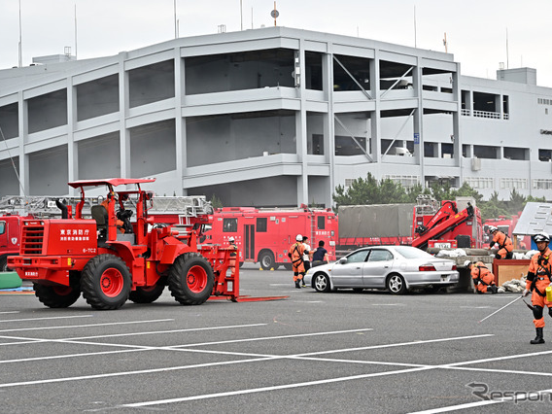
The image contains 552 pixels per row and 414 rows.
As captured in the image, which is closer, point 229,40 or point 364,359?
point 364,359

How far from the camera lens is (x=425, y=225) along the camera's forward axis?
141 feet

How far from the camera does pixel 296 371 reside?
10.5 meters

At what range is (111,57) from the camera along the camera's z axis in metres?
73.4

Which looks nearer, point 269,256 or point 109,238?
point 109,238

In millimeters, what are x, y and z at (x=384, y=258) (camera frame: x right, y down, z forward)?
(2975, 1427, 25219)

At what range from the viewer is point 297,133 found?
228 ft

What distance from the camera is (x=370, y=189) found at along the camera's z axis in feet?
216

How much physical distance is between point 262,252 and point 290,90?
25434 mm

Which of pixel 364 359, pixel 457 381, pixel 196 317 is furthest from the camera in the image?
pixel 196 317

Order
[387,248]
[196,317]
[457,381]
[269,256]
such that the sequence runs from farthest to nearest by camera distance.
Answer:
1. [269,256]
2. [387,248]
3. [196,317]
4. [457,381]

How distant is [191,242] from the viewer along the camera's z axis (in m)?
21.9

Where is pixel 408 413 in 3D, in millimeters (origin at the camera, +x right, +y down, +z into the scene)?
(1155, 1797, 7994)

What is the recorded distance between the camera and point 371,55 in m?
72.3

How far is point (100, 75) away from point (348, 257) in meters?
52.1

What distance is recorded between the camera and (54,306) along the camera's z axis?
68.0 feet

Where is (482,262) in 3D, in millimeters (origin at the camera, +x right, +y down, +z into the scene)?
(5852, 1583, 26016)

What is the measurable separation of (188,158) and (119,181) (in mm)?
55958

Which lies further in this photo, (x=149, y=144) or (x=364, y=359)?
(x=149, y=144)

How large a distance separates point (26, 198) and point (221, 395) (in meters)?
31.4

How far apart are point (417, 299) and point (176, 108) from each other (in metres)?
49.0

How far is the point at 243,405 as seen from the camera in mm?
8478

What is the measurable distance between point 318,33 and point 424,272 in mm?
47257
